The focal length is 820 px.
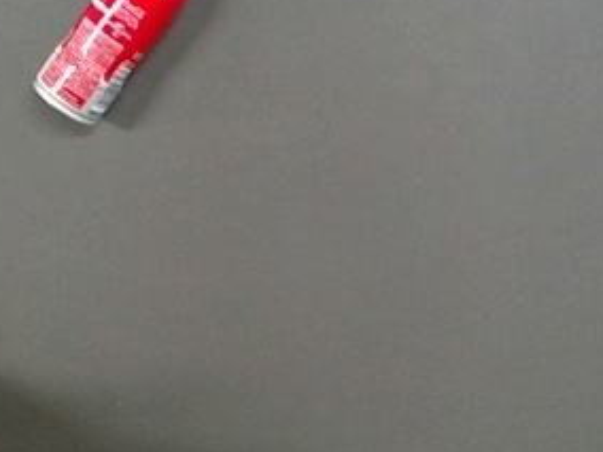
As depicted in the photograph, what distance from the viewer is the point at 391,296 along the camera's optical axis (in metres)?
0.646

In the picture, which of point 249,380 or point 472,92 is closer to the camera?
point 472,92

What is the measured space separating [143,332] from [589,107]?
0.388m

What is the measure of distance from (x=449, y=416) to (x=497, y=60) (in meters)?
0.286

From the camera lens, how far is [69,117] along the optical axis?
62.8 cm

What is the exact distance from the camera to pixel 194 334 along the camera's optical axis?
655 mm

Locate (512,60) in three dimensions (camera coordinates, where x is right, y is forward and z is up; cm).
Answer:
(15.8, 61.4, 12.4)

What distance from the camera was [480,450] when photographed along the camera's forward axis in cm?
66.7

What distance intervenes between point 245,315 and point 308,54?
20.8 centimetres

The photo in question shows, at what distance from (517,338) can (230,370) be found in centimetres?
23.2

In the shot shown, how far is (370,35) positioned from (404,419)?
1.004ft

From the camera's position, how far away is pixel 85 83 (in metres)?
0.582

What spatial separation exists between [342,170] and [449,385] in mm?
195

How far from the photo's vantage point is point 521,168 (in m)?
0.627

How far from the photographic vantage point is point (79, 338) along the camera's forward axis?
65.8 cm

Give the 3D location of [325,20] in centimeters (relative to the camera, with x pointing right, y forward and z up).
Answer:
(1.8, 61.2, 15.2)

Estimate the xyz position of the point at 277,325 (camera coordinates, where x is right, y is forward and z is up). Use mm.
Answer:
(-19, 652, -80)

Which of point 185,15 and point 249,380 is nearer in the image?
point 185,15

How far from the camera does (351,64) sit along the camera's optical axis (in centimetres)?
61.7

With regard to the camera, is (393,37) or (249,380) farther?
(249,380)

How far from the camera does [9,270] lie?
65.0 centimetres
